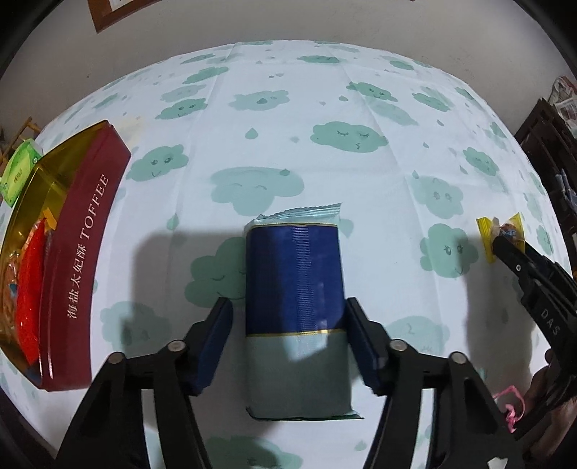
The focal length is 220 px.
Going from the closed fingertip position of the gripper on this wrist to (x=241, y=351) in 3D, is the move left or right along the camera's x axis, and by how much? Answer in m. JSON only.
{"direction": "left", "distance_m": 0.026}

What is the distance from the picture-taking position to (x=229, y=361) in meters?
0.11

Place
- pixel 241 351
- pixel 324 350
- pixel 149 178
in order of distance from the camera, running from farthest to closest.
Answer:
1. pixel 149 178
2. pixel 241 351
3. pixel 324 350

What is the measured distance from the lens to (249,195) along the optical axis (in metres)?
0.15

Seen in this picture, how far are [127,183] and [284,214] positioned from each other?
6.23 inches

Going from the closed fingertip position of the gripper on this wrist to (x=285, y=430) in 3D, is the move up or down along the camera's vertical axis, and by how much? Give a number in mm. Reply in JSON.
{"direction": "down", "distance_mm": 72}

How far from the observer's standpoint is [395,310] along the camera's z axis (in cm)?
12.3

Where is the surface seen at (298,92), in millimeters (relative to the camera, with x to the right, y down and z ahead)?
(12, -174, 210)

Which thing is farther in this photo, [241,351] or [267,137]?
[267,137]

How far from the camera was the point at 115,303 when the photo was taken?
121 millimetres

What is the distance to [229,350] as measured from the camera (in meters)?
0.11

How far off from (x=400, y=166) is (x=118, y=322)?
0.836 ft

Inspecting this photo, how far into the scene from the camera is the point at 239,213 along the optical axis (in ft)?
0.48

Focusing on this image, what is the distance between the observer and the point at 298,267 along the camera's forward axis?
106 millimetres

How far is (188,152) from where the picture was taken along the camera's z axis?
172 mm

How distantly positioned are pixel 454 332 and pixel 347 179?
14.0 centimetres

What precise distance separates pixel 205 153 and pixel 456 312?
0.24m

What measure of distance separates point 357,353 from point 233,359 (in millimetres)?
69

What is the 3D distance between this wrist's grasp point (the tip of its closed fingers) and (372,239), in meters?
0.07

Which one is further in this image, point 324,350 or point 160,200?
point 160,200

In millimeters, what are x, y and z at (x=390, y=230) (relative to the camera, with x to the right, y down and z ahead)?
(72, -11, 144)

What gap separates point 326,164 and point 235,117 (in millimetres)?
108

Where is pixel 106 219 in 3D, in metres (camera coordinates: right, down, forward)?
(-0.159, -0.023, 0.146)

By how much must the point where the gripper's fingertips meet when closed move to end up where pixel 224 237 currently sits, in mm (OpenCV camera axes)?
(-41, -40, 10)

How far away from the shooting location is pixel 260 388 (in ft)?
0.28

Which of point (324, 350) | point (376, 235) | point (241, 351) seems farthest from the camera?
point (376, 235)

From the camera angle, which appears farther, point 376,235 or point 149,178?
point 149,178
